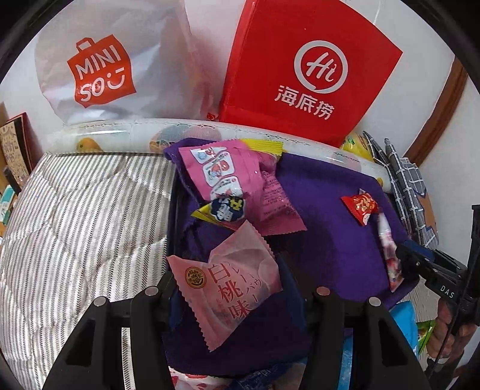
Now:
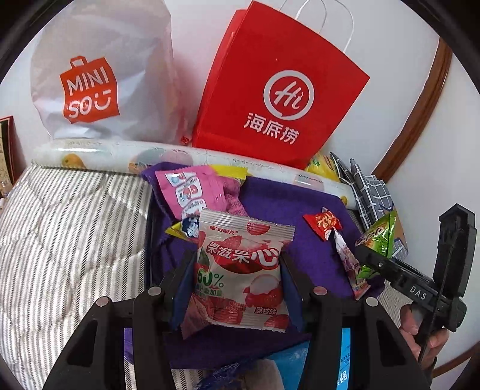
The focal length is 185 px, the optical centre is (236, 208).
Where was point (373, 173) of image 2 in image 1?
[406, 155]
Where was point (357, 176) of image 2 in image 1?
[392, 157]
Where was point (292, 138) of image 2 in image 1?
[327, 113]
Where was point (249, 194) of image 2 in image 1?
[285, 172]
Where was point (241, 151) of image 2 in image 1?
[272, 127]
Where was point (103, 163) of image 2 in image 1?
[121, 144]
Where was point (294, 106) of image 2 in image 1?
[327, 79]
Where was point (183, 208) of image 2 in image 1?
[212, 188]
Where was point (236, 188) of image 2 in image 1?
[273, 165]
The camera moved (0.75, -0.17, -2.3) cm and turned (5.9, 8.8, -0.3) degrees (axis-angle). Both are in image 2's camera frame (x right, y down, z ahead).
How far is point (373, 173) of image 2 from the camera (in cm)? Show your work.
Same point in image 1: (406, 155)
Lens distortion: too large to triangulate
Depth by eye ≈ 57.9 cm
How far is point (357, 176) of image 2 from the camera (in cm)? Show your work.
Same point in image 1: (392, 157)
Lens distortion: too large to triangulate
Depth by eye ≈ 36.5 cm
